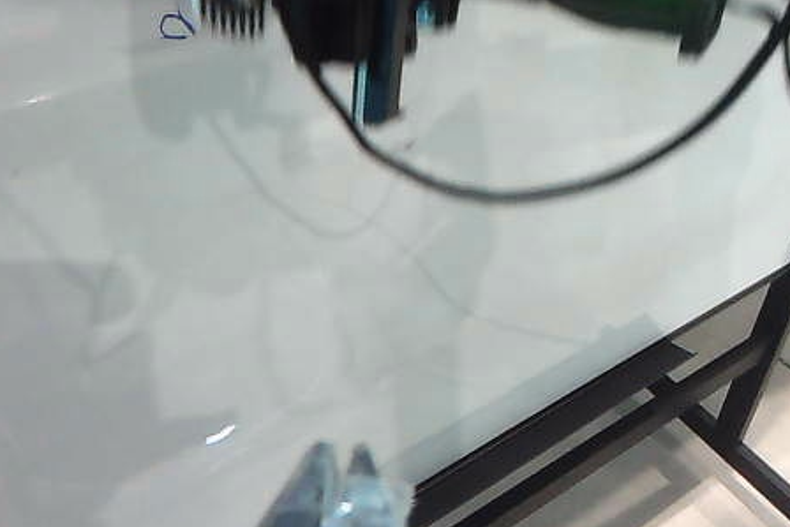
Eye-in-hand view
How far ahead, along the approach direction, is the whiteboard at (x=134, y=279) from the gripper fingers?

For the fingertips to be even with the whiteboard at (x=134, y=279), the arm must advance 0.279 m.

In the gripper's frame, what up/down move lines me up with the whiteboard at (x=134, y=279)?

The gripper's vertical error to the whiteboard at (x=134, y=279), expressed in its own frame, is 0.189 m down.

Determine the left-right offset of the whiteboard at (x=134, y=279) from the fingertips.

Measured sideways from the fingers, the position of the whiteboard at (x=134, y=279) is 0.146 m to the left.

